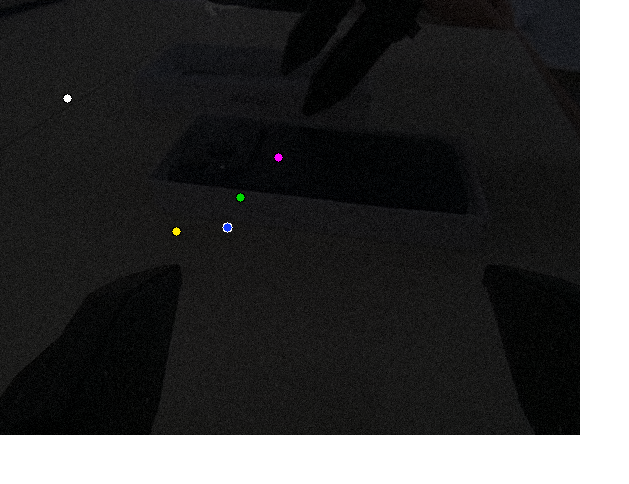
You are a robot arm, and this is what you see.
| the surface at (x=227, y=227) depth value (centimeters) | 24 |
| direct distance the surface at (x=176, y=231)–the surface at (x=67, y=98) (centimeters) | 22 |
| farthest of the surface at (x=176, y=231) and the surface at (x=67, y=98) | surface at (x=67, y=98) |
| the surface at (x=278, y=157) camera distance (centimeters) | 25 |
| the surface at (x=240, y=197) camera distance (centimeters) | 23 |
